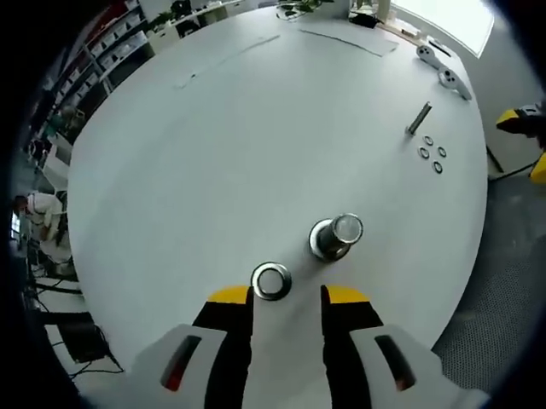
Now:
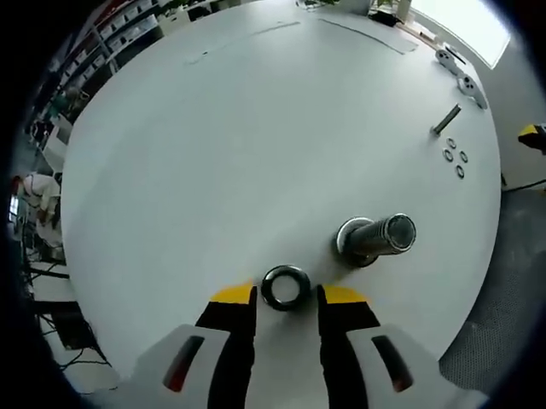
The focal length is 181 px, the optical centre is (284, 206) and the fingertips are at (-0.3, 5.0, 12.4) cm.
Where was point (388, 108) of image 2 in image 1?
[364, 114]
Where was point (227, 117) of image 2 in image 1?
[219, 136]
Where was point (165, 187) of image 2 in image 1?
[167, 202]
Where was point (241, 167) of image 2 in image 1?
[233, 181]
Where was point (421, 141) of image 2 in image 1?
[398, 142]
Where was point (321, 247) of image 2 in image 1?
[300, 245]
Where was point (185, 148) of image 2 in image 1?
[183, 166]
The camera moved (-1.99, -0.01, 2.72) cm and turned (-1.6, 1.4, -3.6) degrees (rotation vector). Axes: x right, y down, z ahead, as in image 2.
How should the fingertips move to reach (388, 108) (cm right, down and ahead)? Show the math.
Same point in image 1: (364, 114)
Lens distortion: too large to triangulate
Depth by eye ≈ 17.1 cm
Right of the camera ≈ 12.8 cm
Down from the camera ≈ -12.1 cm
From the fingertips = (right, down, depth) − fingertips = (12.8, -12.1, 17.1) − (-0.3, 5.0, 12.4) = (13.1, -17.1, 4.7) cm
If I closed now, would that point be between the fingertips? no
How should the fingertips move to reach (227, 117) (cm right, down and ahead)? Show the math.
Same point in image 1: (219, 136)
Lens distortion: too large to triangulate
Depth by eye ≈ 17.1 cm
Right of the camera ≈ -6.1 cm
Down from the camera ≈ -9.7 cm
From the fingertips = (right, down, depth) − fingertips = (-6.1, -9.7, 17.1) − (-0.3, 5.0, 12.4) = (-5.8, -14.7, 4.7) cm
If I closed now, would that point be between the fingertips? no
